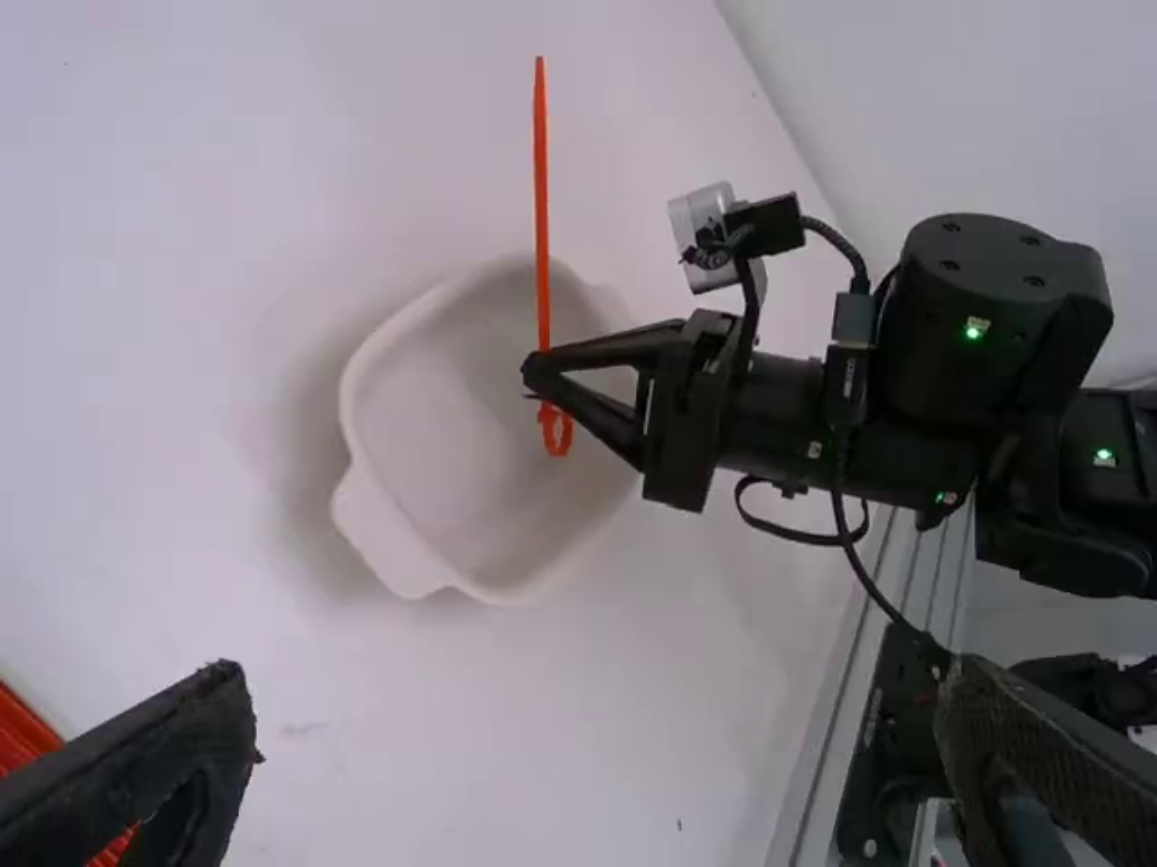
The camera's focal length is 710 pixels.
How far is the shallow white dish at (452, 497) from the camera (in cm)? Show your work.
Physical size: about 14.3 cm
Edges: (397, 315), (529, 594)
Size in the image = sqrt((529 - 397)^2 + (594 - 315)^2) = 309 px
Depth = focal length * physical size / size in the image = 710 * 14.3 / 309 = 32.9 cm
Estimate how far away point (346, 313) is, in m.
0.35
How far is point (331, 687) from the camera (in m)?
0.29
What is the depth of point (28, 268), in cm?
26.0
